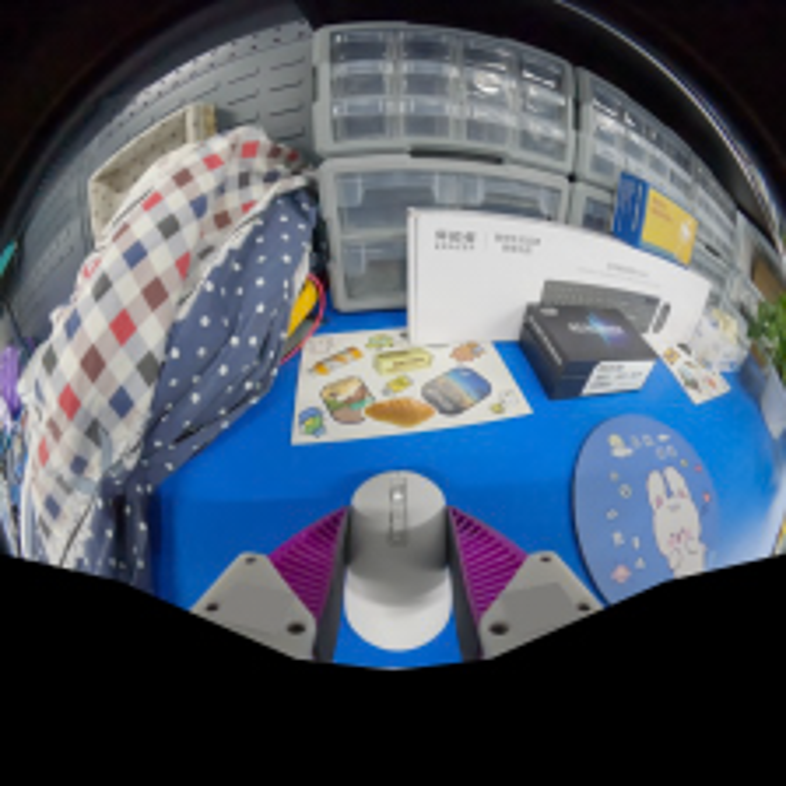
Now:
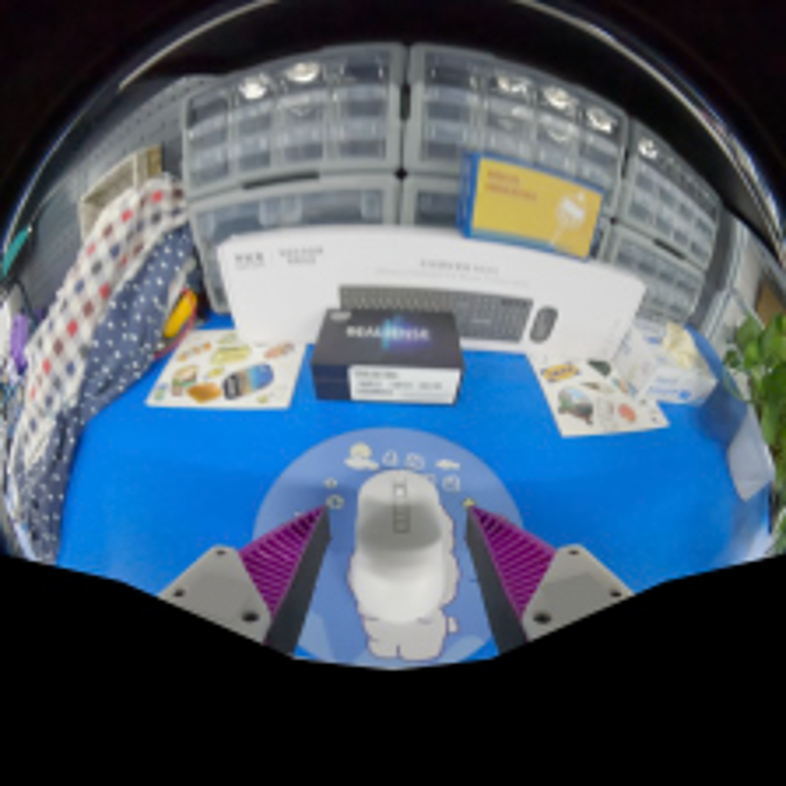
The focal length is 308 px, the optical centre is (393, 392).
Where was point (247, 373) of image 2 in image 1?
[449, 381]
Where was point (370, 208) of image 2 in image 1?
[547, 205]
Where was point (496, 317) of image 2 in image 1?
[639, 313]
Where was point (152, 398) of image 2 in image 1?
[300, 431]
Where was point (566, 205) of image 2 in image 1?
[683, 227]
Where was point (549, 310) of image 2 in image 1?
[666, 306]
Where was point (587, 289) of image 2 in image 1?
[686, 289]
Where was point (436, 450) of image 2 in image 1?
[655, 429]
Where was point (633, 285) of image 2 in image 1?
[704, 285]
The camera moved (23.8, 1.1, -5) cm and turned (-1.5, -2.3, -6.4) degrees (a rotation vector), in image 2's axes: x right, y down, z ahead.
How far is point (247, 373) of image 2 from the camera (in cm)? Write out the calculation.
Same point in image 1: (449, 381)
Lens distortion: too large to triangulate
Depth by eye ≈ 33.5 cm
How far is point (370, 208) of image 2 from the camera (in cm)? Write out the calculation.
Same point in image 1: (547, 205)
Lens distortion: too large to triangulate
Depth by eye ≈ 30.9 cm
